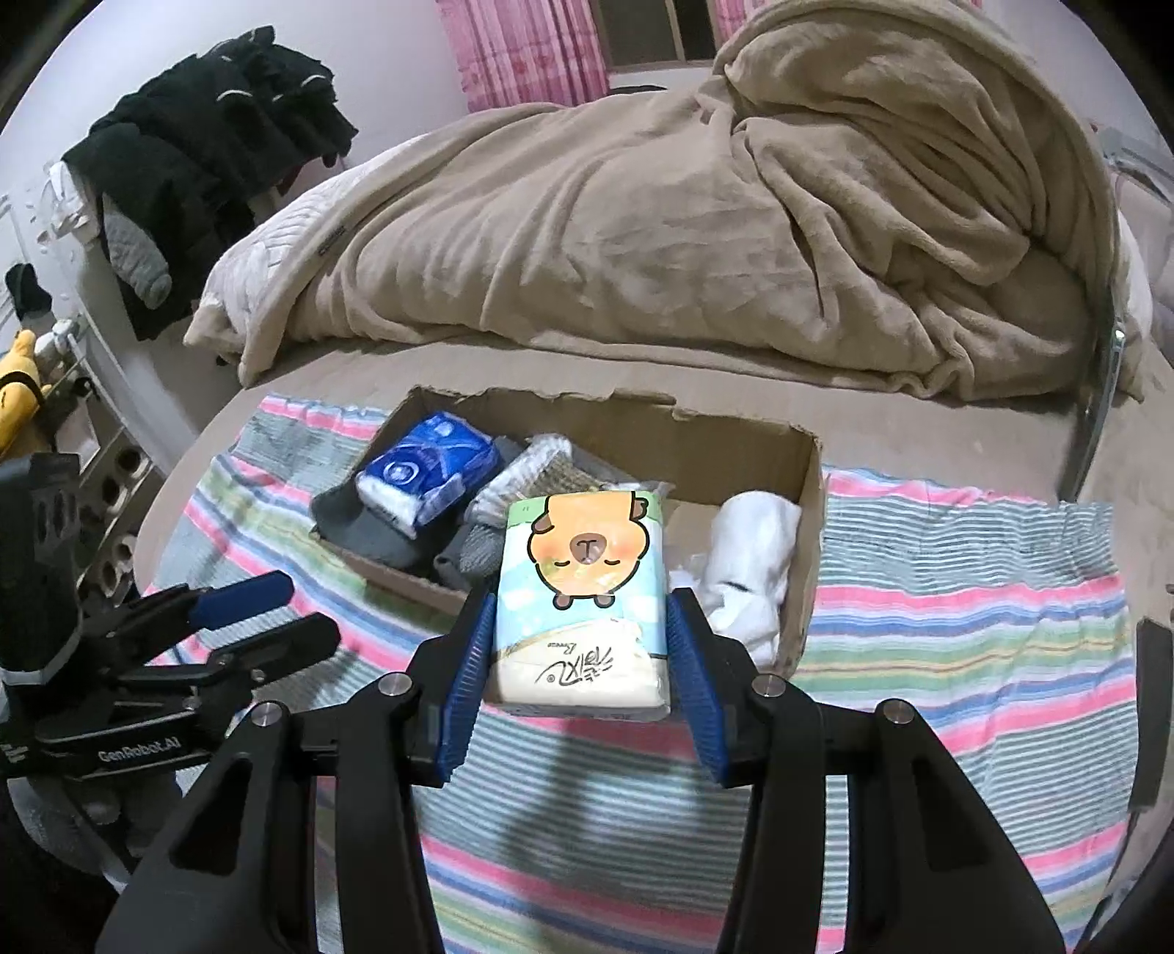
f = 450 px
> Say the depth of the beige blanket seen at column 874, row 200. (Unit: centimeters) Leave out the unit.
25.2
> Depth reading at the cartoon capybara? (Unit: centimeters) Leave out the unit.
11.8
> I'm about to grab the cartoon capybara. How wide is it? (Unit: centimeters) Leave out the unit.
3.2
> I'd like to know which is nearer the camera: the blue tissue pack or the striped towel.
striped towel
